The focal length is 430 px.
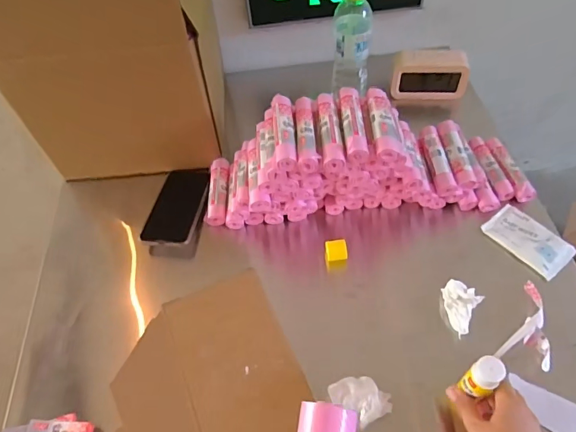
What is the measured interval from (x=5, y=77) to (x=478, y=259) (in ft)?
2.466

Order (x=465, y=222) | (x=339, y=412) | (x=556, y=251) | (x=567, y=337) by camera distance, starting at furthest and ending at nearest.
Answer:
(x=465, y=222)
(x=556, y=251)
(x=567, y=337)
(x=339, y=412)

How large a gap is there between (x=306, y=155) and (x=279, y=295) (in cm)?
36.8

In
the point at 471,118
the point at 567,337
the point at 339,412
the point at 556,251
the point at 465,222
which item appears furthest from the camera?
the point at 471,118

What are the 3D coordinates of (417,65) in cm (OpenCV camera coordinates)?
(24.3, -28.1, 81.0)

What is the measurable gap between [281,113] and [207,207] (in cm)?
20.8

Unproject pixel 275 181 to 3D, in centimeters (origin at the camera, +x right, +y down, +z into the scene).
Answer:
(-1.7, -4.7, 60.2)

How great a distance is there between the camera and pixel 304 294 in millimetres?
844

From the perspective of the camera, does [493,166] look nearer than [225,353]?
No

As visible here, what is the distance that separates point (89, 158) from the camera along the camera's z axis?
751 mm

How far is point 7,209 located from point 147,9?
3.696ft

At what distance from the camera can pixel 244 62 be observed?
0.917 metres

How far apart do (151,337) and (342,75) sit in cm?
56.0

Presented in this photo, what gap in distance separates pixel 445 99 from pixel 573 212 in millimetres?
575

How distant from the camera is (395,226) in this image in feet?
2.458

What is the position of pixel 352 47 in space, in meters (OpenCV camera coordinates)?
(0.109, -0.284, 0.732)

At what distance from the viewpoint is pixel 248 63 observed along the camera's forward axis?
0.918 metres

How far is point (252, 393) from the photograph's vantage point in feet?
1.792

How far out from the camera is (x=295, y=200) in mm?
641

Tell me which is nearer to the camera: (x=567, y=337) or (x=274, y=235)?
(x=567, y=337)

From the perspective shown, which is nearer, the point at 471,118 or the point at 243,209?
the point at 243,209

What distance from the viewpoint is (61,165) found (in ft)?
2.412

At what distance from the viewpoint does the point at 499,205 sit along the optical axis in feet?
2.257
